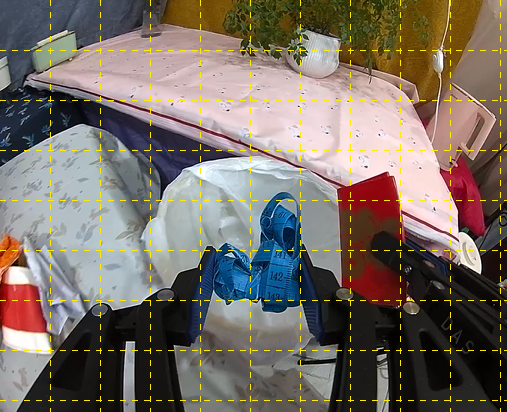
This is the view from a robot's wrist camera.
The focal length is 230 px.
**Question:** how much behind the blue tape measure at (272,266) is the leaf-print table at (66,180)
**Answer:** 0.163 m.

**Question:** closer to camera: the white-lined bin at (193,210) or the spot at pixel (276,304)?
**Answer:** The spot at pixel (276,304).

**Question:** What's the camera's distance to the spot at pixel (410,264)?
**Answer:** 0.106 m.

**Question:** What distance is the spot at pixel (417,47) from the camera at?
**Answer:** 0.487 m.

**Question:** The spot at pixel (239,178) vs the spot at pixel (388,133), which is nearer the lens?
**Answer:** The spot at pixel (239,178).

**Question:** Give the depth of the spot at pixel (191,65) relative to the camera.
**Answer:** 0.504 m.

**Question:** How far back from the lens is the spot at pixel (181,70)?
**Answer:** 0.474 m.

